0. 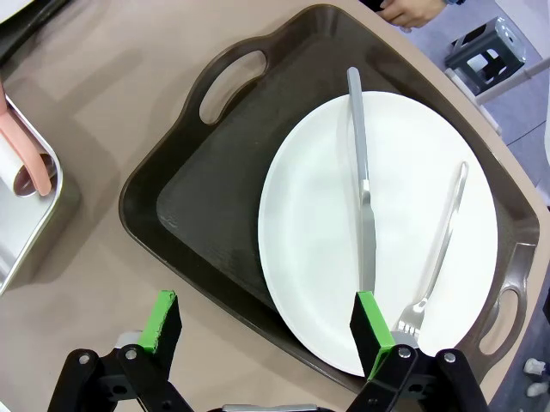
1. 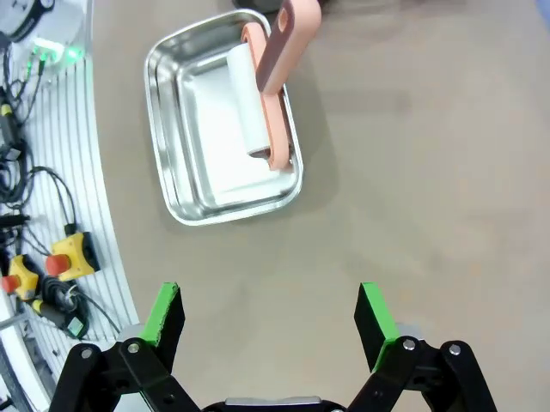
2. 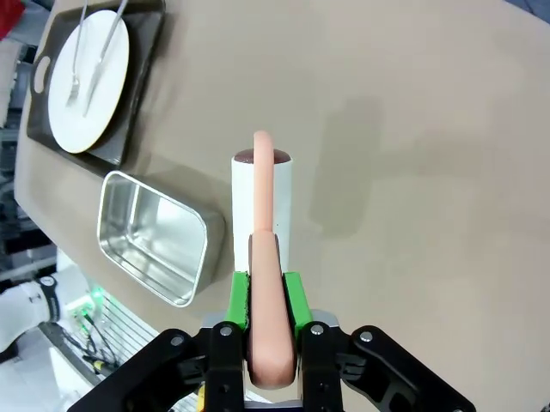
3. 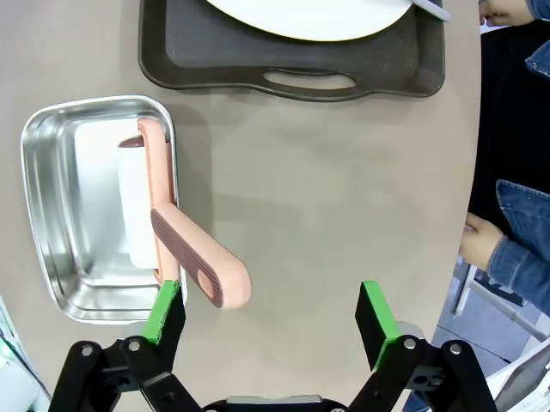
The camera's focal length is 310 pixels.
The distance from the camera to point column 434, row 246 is 361 mm.
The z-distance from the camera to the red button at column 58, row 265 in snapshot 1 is 444 mm.
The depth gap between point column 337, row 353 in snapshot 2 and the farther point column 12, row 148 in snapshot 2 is 1105 mm.
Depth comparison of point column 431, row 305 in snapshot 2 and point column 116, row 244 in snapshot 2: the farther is point column 116, row 244 in snapshot 2.
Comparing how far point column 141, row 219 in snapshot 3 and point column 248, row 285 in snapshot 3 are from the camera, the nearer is point column 248, row 285 in snapshot 3.
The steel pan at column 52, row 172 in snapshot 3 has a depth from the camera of 223 mm.
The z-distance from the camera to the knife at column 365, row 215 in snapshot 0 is 259 mm.
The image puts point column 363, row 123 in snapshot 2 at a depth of 303 mm.
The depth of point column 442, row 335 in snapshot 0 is 259 mm.
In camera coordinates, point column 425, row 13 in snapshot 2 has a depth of 259 mm.
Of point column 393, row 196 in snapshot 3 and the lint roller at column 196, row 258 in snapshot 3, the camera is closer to the lint roller at column 196, row 258 in snapshot 3.
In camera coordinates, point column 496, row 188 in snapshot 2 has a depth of 258 mm.
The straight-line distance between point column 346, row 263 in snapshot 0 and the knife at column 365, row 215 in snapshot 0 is 44 mm.
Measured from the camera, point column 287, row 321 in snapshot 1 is 314 mm away.
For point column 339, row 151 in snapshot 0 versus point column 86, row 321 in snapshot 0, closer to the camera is point column 86, row 321 in snapshot 0.
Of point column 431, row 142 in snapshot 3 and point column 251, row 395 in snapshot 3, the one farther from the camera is point column 251, row 395 in snapshot 3.
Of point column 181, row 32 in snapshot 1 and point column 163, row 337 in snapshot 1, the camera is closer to point column 163, row 337 in snapshot 1.
